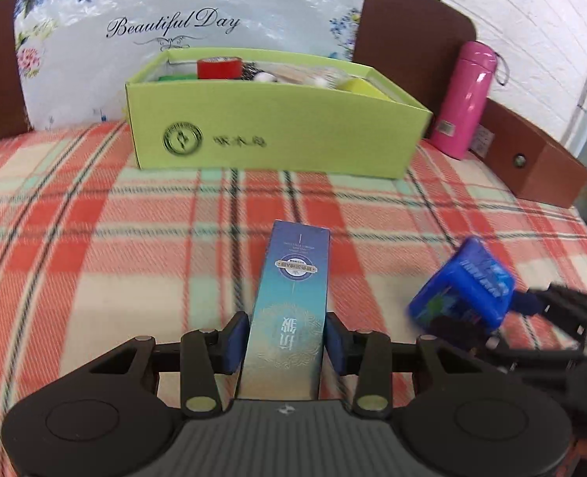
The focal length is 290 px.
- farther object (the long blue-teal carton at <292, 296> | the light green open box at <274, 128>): the light green open box
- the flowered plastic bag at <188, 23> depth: 27 centimetres
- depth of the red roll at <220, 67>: 24 centimetres
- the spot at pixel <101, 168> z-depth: 24 centimetres
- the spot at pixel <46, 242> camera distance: 17 centimetres
